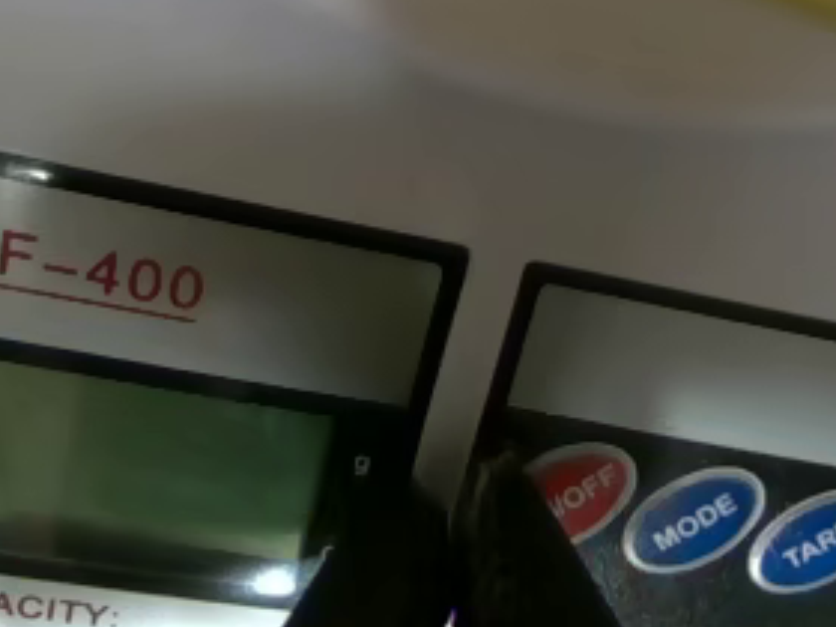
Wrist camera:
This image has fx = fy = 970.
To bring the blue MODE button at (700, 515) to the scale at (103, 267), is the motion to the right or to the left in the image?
left
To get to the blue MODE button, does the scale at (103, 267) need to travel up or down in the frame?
down
